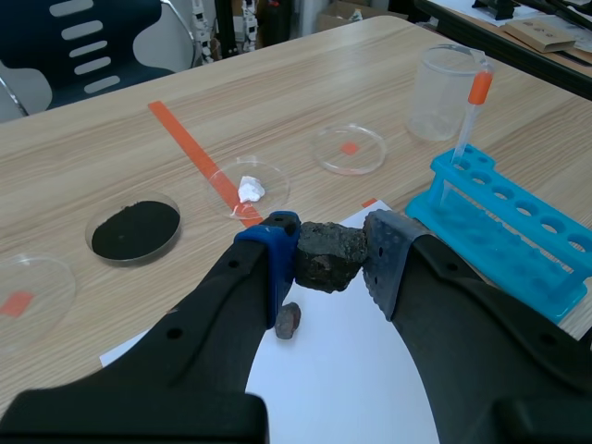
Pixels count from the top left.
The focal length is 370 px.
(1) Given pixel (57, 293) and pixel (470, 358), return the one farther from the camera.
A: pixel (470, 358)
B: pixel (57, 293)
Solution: B
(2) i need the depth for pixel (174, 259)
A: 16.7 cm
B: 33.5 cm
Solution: B
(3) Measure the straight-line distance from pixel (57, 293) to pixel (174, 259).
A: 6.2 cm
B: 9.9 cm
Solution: B
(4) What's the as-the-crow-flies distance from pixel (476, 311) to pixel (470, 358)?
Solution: 1.2 cm.
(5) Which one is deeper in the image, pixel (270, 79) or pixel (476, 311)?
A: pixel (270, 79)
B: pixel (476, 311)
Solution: A
